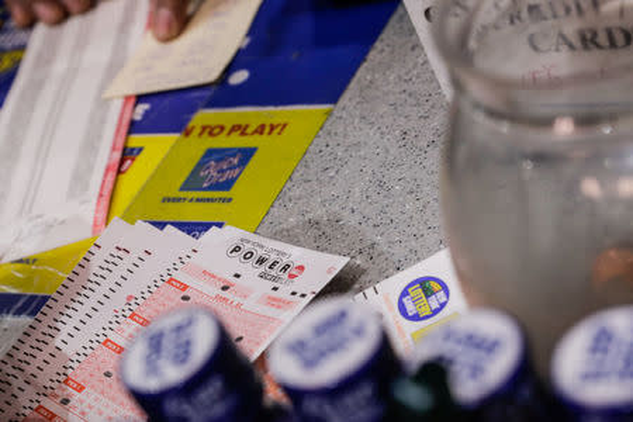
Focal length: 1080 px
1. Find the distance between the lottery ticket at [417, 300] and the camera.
Depth: 68.6cm.
